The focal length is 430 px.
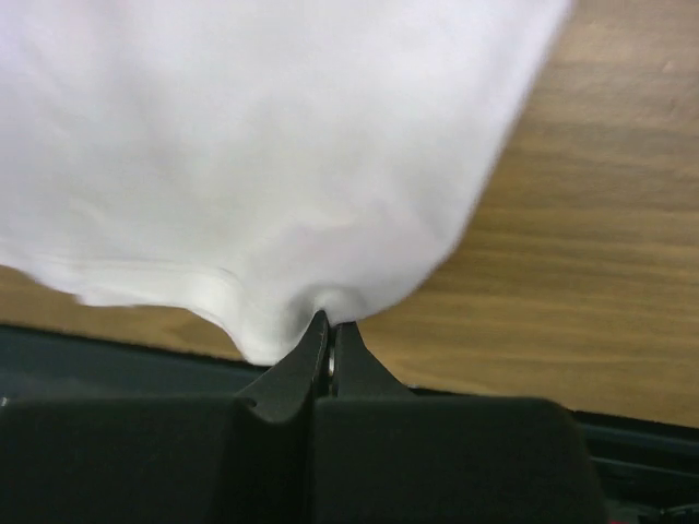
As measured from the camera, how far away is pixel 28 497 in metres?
0.030

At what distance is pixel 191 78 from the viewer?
11.2 centimetres

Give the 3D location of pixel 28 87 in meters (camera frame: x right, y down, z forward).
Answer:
(-0.093, -0.051, 0.122)

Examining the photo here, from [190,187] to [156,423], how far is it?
4.50 inches

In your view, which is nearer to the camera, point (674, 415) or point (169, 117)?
point (169, 117)

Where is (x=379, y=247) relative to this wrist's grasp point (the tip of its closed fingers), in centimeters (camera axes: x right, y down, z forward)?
(1.5, -2.5, -1.3)

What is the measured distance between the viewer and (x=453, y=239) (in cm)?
13.3

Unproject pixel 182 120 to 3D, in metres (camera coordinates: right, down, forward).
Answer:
(-0.048, -0.040, 0.120)

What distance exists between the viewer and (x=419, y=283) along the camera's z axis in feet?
0.489

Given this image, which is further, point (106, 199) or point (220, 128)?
point (106, 199)

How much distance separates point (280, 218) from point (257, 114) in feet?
0.112

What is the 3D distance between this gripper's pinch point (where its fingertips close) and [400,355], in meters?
0.044

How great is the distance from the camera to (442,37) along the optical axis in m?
0.095

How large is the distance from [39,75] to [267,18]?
7.1 cm

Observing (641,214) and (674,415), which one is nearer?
(641,214)

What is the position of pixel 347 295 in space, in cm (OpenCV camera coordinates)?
(-0.2, 1.1, 15.0)

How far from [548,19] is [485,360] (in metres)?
0.124

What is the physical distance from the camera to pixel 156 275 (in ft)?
0.535

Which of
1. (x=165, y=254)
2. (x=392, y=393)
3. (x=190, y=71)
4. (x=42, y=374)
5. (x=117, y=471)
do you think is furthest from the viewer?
(x=42, y=374)

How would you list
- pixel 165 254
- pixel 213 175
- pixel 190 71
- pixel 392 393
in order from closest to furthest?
pixel 392 393
pixel 190 71
pixel 213 175
pixel 165 254

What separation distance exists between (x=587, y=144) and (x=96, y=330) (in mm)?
220

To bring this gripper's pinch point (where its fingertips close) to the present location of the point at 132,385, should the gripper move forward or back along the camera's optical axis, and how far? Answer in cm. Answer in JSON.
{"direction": "forward", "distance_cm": 8.0}

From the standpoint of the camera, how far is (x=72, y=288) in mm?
175

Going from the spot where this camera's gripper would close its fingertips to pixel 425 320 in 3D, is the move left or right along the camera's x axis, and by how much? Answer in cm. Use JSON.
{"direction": "right", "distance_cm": 3.4}

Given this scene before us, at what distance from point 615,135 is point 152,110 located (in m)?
0.123

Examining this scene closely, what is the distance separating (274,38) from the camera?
101mm

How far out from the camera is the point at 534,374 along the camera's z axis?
0.174 meters
